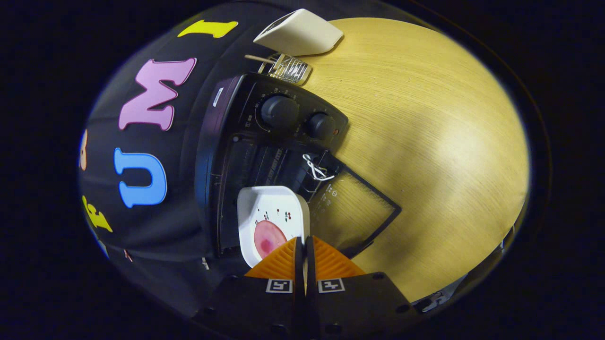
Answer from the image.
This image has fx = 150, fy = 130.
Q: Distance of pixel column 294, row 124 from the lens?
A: 16.4 cm
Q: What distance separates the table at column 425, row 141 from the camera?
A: 16.1 cm
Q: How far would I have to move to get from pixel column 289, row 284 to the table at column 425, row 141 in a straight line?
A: 23.0 cm
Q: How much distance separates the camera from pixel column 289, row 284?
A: 6.1 cm
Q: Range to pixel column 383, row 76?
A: 18.3 cm
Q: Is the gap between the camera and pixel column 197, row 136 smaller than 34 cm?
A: no
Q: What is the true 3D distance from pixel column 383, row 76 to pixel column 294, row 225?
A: 29.3 cm
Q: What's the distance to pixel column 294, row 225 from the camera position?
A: 16.2 cm
